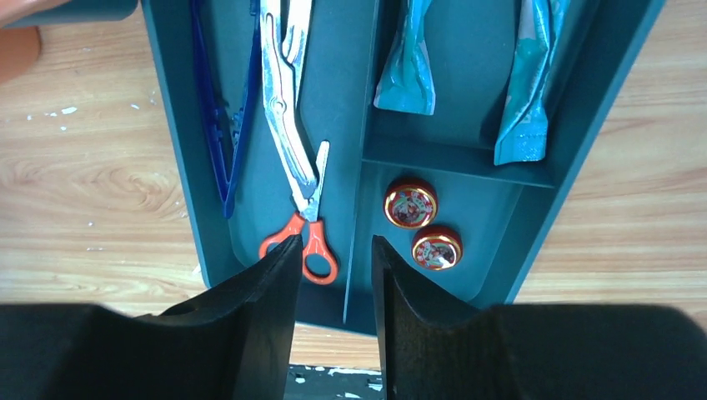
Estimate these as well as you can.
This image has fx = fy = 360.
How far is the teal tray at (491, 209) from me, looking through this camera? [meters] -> 0.172 m.
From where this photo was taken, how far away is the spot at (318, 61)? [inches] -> 5.8 in.
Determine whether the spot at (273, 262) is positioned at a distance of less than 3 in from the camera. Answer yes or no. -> No.
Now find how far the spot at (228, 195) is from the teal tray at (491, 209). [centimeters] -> 12.9 cm.
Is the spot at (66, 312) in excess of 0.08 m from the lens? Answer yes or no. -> No.
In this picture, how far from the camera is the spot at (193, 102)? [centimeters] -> 15.0 cm.
